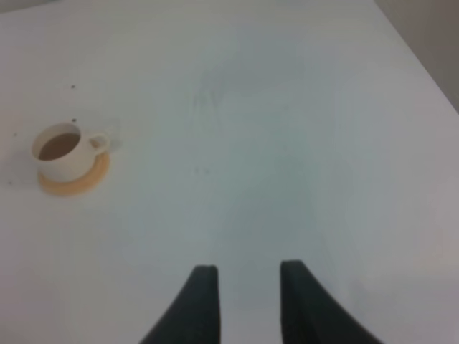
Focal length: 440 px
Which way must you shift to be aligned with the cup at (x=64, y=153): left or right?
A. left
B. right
A. left
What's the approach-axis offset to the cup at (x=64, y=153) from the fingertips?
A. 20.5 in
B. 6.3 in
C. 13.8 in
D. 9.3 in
C. 13.8 in
